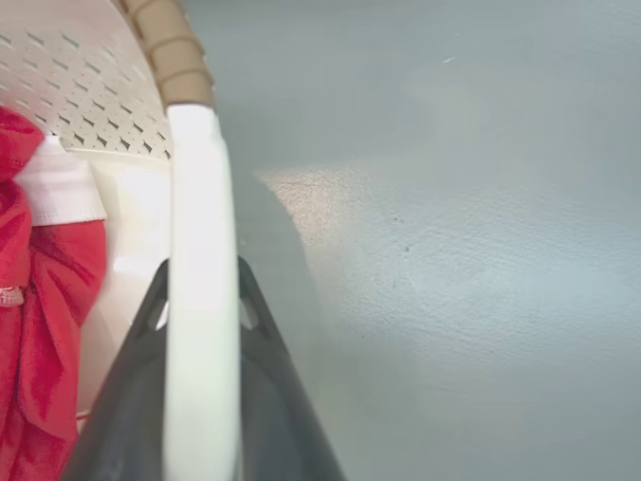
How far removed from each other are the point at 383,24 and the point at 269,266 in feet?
0.425

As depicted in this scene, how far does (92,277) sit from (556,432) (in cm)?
20.8

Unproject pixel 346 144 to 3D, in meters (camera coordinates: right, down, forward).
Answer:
(0.011, -0.046, 0.230)

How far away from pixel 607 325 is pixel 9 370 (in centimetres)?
24.8

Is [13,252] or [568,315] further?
[568,315]

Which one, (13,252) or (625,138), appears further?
(625,138)

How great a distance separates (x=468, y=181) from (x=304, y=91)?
87 mm

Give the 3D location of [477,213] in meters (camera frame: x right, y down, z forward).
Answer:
(0.068, -0.012, 0.225)

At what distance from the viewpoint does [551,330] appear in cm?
21.6

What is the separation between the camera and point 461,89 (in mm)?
232

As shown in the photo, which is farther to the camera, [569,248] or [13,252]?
[569,248]

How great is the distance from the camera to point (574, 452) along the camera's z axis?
0.208 meters

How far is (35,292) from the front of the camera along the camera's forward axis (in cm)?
17.6

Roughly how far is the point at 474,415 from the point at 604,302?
0.071m

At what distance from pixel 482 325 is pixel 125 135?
176 mm

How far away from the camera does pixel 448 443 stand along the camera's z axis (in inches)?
8.25

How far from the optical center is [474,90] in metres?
0.232

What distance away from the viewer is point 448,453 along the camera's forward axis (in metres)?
0.209

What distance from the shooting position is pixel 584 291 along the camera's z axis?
0.218 metres

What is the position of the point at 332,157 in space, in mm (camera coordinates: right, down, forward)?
(5, -40, 229)

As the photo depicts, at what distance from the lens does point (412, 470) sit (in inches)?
8.19
